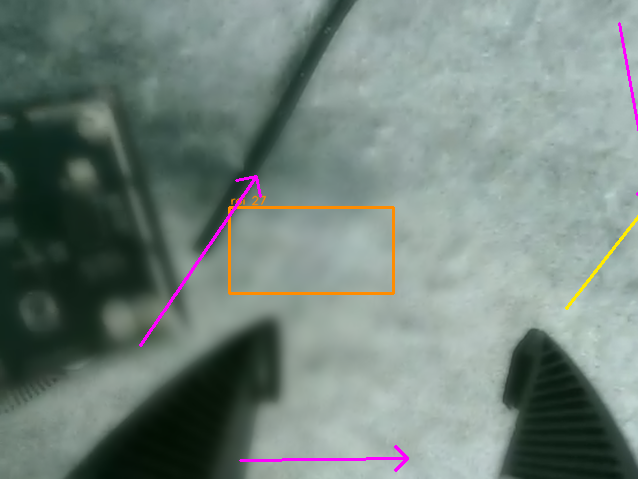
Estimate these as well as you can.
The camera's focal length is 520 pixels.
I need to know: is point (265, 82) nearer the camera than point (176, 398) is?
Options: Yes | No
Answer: No
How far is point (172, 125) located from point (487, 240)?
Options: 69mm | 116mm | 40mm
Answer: 116mm
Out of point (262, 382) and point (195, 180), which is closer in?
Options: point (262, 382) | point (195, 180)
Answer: point (262, 382)
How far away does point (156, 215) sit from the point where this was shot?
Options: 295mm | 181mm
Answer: 181mm
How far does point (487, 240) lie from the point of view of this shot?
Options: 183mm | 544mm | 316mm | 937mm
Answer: 183mm
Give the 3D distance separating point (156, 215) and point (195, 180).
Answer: 18mm.
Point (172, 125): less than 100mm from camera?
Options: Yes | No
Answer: No
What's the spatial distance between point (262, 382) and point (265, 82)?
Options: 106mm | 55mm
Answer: 106mm
